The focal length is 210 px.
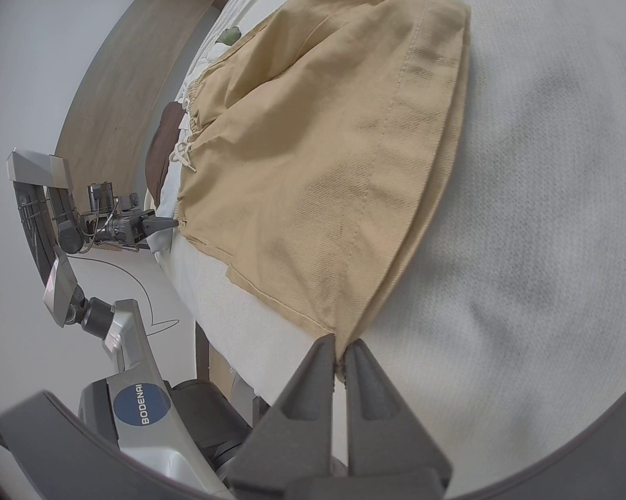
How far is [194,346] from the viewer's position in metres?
1.22

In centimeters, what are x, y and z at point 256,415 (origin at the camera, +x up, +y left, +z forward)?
(-43.2, 15.6, 48.4)

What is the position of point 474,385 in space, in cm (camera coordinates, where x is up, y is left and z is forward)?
(-6.8, -7.4, 7.6)

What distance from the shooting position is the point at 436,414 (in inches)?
3.45

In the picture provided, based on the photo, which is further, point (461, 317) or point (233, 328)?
point (233, 328)

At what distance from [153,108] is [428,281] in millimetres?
1197

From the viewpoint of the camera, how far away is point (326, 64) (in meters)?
0.11

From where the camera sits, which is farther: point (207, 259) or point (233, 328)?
point (207, 259)

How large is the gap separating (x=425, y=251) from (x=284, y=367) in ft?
0.48

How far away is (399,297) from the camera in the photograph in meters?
0.11

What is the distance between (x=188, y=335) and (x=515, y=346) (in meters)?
1.48

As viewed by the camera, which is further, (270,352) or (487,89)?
(270,352)

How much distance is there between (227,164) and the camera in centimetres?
22.5

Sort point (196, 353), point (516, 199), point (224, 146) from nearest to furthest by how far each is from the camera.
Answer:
point (516, 199) < point (224, 146) < point (196, 353)

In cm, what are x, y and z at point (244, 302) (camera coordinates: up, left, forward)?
(-5.3, 6.9, 21.4)

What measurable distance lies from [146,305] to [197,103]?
1128mm

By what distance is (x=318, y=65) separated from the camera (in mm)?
109

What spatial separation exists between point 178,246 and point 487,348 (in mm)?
491

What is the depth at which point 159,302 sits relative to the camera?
1.05 meters

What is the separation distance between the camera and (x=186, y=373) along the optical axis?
119.2 centimetres

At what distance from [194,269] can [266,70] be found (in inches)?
11.59

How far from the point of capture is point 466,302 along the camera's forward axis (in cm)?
8.3

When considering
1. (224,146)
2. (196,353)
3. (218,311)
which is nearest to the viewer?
(224,146)
